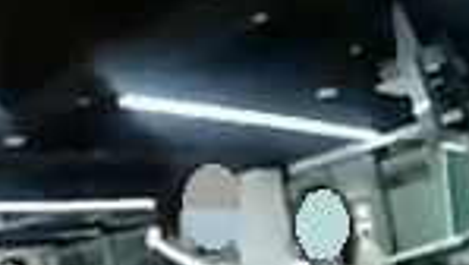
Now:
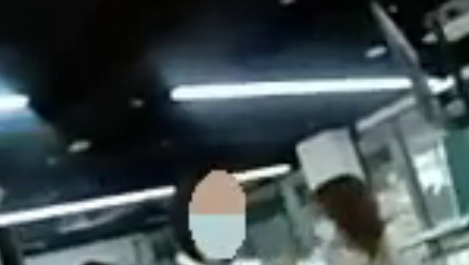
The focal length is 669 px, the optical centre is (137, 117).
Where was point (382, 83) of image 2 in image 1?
[325, 127]
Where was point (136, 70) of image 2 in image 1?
[88, 68]
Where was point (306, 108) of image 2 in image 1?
[247, 140]
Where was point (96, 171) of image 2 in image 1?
[22, 172]
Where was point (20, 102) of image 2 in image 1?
out of view
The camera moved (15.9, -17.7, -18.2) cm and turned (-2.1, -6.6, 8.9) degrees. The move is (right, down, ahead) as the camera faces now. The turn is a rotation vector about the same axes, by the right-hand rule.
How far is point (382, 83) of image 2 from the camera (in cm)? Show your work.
Match in image 1: (325, 127)
Lens distortion: too large to triangulate
Depth: about 572.6 cm
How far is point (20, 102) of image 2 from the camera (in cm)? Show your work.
Match in image 1: out of view, so can't triangulate
Depth: about 487.1 cm
